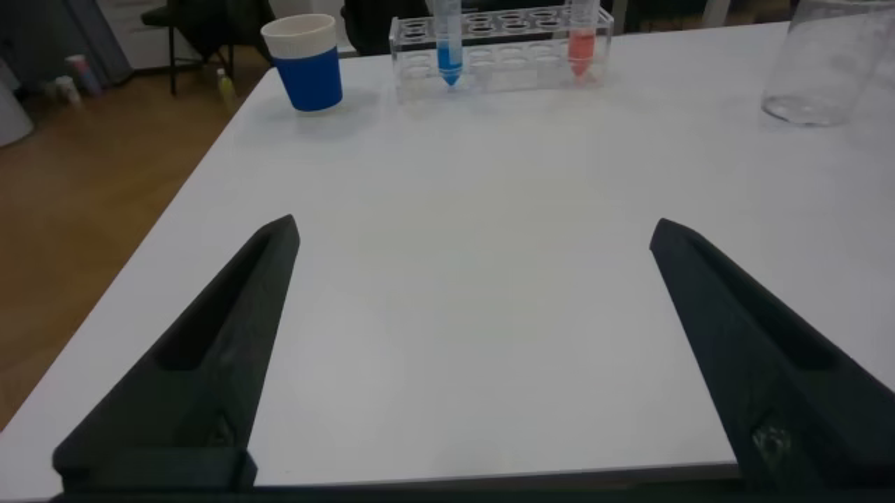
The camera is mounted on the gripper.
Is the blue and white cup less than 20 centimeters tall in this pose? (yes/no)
yes
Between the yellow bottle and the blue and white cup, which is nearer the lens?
the blue and white cup
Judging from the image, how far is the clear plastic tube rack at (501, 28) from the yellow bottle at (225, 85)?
202.7 centimeters
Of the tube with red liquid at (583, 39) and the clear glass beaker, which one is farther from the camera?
the tube with red liquid
